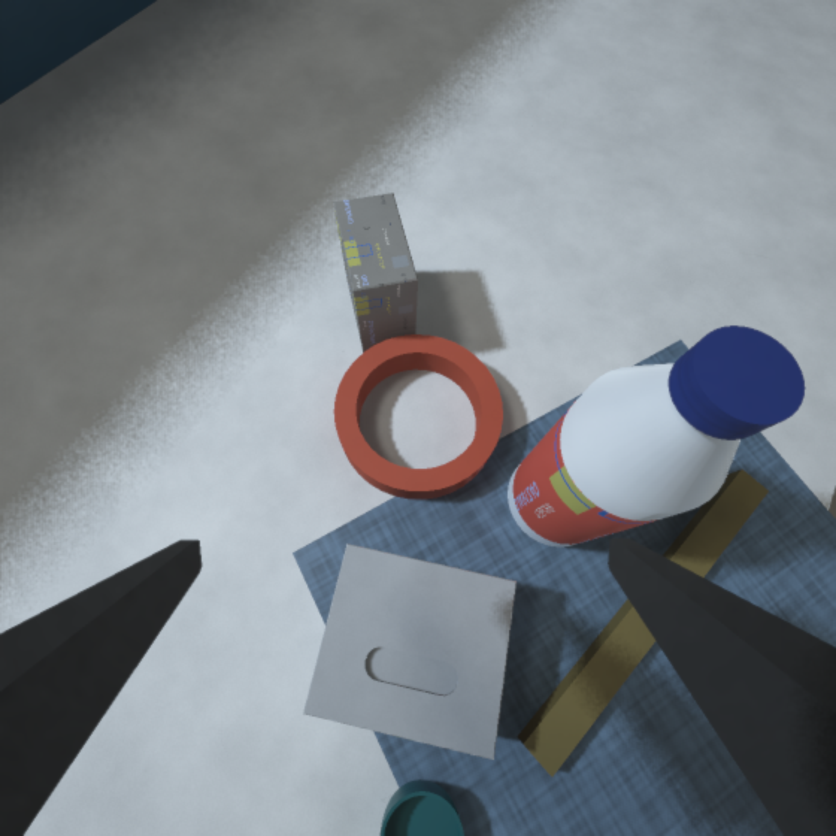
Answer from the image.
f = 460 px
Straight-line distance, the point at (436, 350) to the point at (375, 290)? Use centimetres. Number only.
6
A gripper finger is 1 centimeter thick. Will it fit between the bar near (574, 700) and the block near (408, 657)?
Yes.
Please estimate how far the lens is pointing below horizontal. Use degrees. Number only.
69
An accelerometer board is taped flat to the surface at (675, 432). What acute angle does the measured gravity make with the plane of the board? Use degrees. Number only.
25
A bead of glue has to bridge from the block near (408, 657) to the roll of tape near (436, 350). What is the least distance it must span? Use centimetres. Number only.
4
